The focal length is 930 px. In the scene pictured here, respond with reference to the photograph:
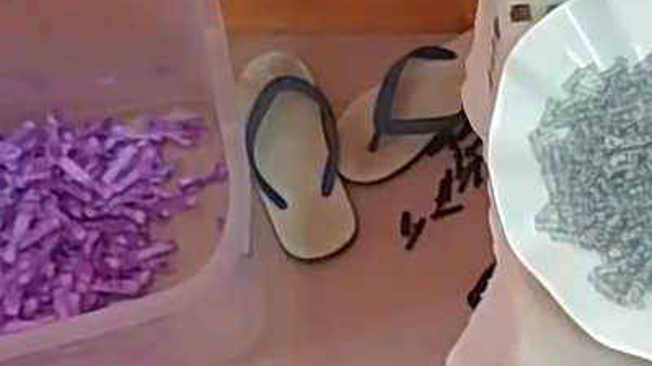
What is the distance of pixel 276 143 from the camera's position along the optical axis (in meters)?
0.953

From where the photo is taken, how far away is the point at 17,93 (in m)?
1.022

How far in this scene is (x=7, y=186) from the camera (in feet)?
3.091

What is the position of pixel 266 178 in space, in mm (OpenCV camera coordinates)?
(-55, -5, 939)

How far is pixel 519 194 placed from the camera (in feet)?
1.219

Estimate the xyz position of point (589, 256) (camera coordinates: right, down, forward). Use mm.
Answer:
(105, 29, 361)

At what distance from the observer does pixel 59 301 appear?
2.931 feet

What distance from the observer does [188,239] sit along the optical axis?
94.9 centimetres

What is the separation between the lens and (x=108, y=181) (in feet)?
3.126

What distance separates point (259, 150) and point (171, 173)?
0.296 feet

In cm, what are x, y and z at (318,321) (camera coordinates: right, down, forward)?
(-0.4, 13.1, 90.5)

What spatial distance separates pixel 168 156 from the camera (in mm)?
975

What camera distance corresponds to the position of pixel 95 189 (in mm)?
948

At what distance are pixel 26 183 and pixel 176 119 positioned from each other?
15.2cm
